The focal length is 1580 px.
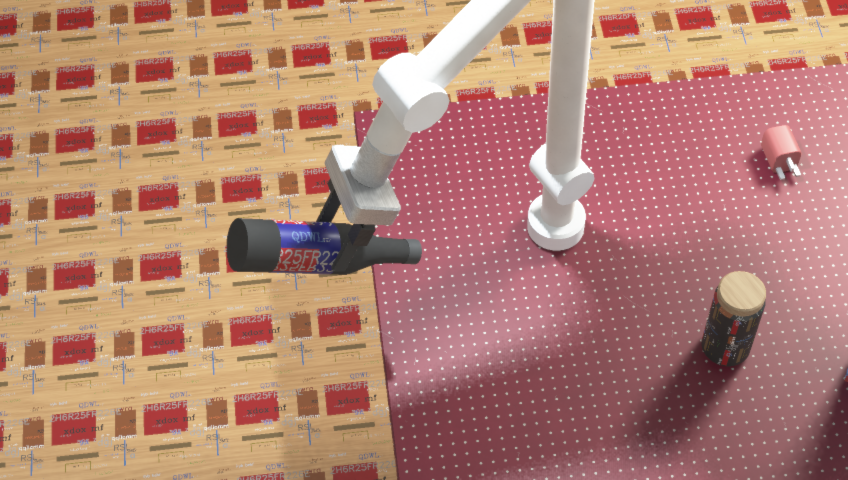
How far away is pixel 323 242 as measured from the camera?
1.792 meters

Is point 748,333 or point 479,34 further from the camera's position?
point 748,333

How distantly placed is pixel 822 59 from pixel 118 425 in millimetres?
1534

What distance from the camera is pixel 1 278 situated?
285.7 cm

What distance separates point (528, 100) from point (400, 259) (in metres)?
0.465

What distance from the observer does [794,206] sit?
213.0 cm

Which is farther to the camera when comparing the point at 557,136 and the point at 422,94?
the point at 557,136

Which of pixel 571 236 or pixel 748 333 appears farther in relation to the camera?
pixel 571 236

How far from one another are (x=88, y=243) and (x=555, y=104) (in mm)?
1299

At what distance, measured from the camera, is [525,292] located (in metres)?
2.057

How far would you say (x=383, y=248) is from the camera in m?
1.847

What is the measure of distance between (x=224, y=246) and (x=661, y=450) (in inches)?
46.86

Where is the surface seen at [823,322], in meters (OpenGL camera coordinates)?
(0.512, -0.106, -2.028)

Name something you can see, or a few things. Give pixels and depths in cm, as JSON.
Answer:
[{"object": "charger", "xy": [781, 150], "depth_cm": 212.9}, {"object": "bottle", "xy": [307, 247], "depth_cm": 178.1}]

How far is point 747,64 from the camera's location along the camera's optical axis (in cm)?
312.6

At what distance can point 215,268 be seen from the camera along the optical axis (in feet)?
9.404

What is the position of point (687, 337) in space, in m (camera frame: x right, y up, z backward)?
(0.336, -0.124, -2.017)

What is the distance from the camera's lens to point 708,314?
6.431 feet
